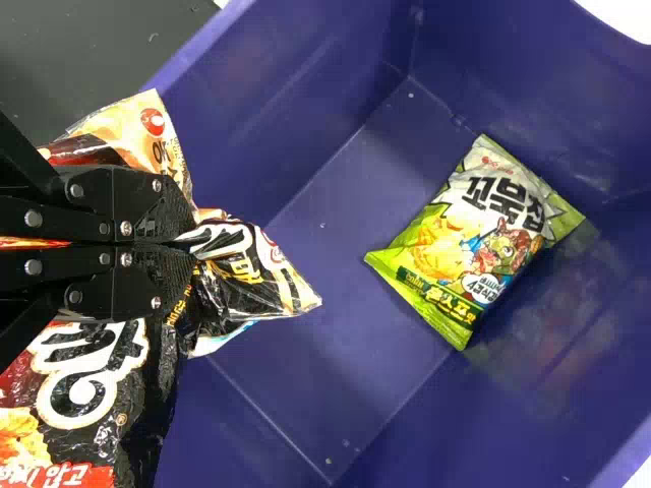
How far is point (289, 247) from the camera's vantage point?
323 mm

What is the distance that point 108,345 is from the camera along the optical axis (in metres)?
0.138

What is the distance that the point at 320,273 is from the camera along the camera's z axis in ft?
1.039

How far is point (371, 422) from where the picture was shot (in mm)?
292

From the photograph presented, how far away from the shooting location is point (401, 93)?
0.337 metres
